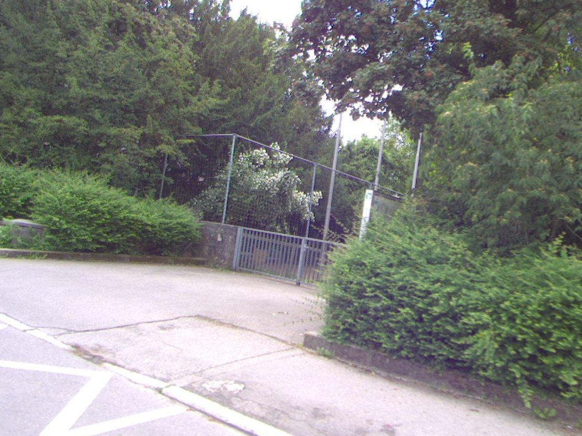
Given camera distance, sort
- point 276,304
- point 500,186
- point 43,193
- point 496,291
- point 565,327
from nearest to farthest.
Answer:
point 565,327 → point 496,291 → point 500,186 → point 276,304 → point 43,193

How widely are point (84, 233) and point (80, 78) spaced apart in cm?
387

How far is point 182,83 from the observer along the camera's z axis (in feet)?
46.7

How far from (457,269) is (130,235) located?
869 centimetres

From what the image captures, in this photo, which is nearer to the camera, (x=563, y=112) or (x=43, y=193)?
(x=563, y=112)

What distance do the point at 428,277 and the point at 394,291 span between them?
0.40 meters

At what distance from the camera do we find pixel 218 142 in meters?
18.0

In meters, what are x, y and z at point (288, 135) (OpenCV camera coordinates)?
(-0.03, -3.19, 21.08)

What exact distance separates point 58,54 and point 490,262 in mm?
11018

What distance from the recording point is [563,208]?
5.31 meters

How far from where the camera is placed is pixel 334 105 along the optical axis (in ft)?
23.9

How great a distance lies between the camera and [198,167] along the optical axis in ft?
67.9

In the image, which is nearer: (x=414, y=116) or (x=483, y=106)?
(x=483, y=106)

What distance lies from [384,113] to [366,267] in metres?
2.14

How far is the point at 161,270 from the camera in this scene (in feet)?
37.2

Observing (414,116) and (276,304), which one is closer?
(414,116)

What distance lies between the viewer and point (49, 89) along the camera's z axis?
13.6 metres

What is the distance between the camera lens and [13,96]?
13205mm

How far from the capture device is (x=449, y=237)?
5971 millimetres

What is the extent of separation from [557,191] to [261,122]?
14.6 meters

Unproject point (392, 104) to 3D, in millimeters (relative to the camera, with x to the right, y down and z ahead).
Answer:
(1500, -1601, 7497)

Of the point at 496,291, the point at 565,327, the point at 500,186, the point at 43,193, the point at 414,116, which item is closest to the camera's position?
the point at 565,327

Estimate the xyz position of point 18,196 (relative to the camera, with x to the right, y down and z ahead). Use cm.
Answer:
(-557, -42, 1124)
